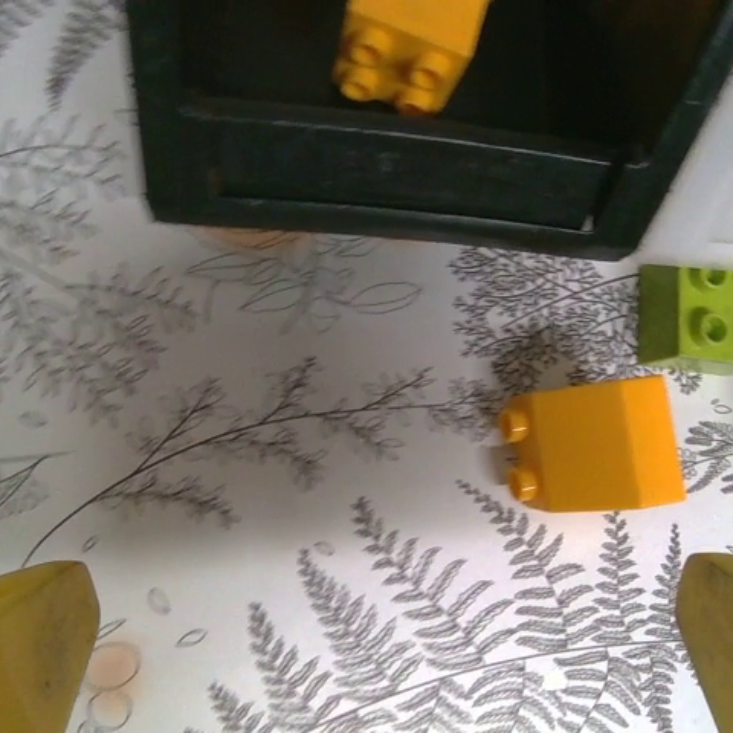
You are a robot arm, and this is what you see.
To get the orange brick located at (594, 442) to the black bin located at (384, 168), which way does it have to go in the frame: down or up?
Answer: up
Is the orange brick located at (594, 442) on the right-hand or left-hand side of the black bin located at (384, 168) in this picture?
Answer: right
